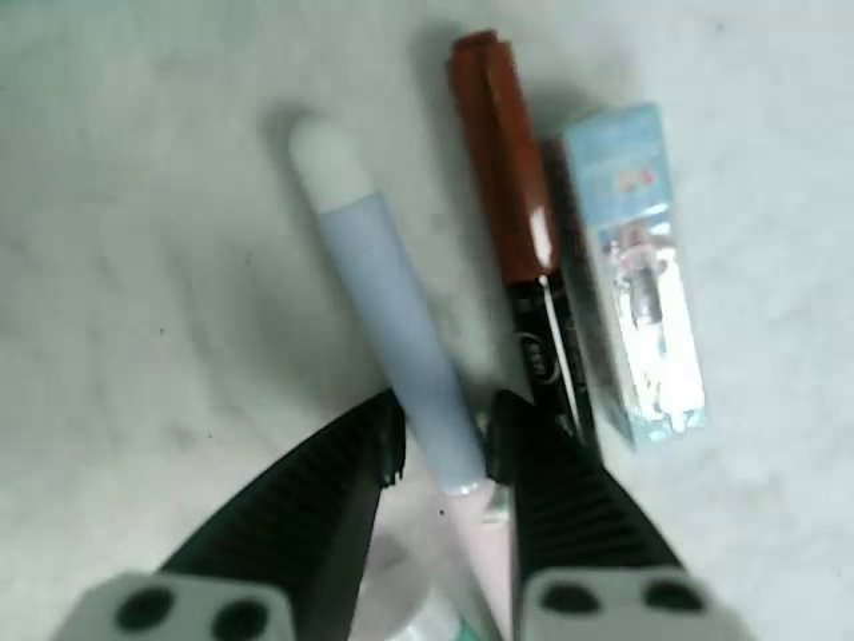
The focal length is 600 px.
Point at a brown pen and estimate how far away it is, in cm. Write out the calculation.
Location: (482, 70)
Endpoints: (498, 254), (557, 239)
Size in pixels = sqrt((557 - 498)**2 + (254 - 239)**2) = 61 px
True size ~ 1.2 cm
Depth = focal length * true size / size in pixels = 600 * 1.2 / 61 = 11.8 cm
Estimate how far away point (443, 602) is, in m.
0.147
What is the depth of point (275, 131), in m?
0.116
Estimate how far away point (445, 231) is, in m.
0.125
